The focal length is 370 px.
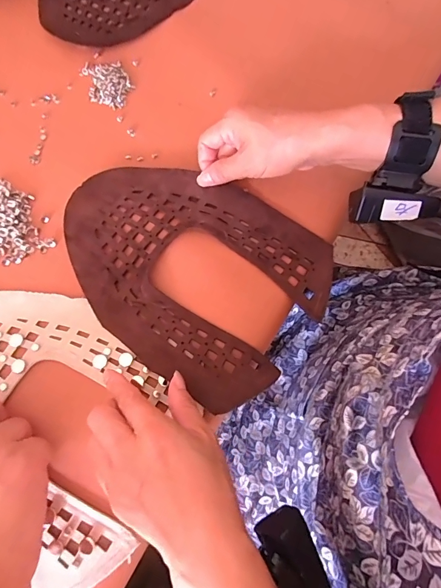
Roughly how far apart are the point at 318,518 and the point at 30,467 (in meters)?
0.220

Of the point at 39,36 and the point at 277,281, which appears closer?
the point at 277,281

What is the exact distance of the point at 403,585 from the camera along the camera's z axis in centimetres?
16.7

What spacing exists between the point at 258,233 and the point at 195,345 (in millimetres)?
123

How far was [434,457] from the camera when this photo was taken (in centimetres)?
17.7

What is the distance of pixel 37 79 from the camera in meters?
0.398

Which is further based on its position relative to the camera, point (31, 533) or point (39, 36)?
point (39, 36)

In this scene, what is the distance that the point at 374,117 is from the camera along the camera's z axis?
0.950 feet

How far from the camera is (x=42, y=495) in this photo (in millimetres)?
243

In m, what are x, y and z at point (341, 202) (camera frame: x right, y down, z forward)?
(0.115, -0.087, 0.353)

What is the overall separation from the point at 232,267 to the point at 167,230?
0.233 feet

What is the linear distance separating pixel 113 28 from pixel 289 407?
1.513 ft

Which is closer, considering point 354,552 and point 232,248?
point 354,552

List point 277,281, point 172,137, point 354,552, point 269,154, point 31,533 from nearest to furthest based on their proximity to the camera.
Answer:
1. point 31,533
2. point 354,552
3. point 269,154
4. point 277,281
5. point 172,137

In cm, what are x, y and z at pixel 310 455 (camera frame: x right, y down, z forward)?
(8.0, 14.4, 33.1)

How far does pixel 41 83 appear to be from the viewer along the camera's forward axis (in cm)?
39.8

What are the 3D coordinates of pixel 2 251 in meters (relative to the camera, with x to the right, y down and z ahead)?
(-0.201, -0.039, 0.342)

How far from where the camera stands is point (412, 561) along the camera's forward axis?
165 millimetres

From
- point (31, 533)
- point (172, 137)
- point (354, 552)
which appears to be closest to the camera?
point (31, 533)

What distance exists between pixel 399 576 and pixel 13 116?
48.7 centimetres

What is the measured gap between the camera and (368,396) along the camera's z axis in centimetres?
26.2

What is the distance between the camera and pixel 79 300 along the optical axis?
0.331 metres

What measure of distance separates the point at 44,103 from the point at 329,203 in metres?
0.314
